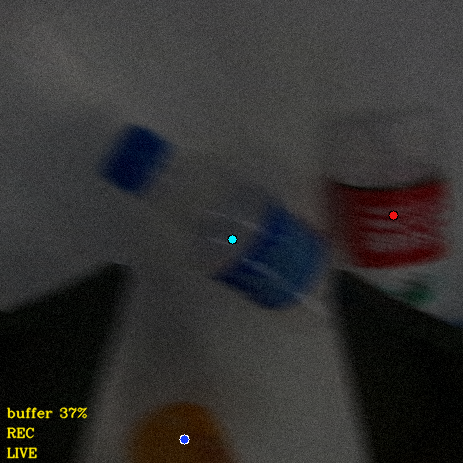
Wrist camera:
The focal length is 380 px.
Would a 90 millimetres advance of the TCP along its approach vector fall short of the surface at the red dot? No
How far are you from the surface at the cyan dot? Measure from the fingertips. 35 millimetres
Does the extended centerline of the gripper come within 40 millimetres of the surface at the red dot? No
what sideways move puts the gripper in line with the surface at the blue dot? Left 28 millimetres
